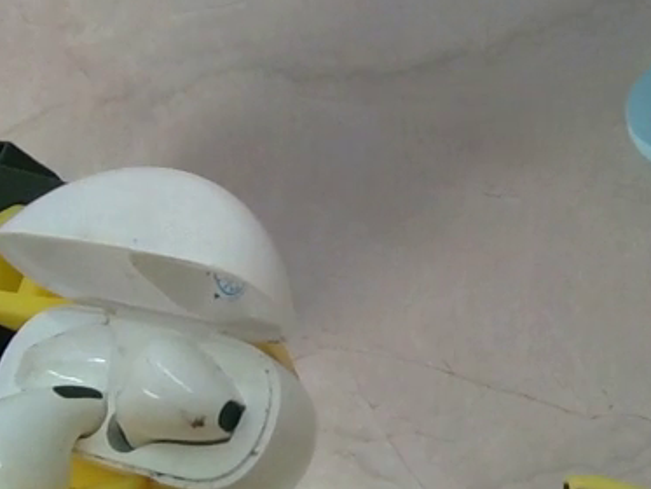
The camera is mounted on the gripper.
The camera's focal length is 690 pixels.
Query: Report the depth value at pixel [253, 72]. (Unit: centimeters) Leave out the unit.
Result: 40.1
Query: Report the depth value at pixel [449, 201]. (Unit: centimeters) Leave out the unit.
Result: 31.3
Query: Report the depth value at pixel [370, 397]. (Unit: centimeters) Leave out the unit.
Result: 30.6
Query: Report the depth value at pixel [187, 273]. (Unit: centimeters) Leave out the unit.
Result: 8.7
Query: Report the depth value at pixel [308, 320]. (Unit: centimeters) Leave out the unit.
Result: 33.4
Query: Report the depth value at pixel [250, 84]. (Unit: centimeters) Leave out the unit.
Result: 39.9
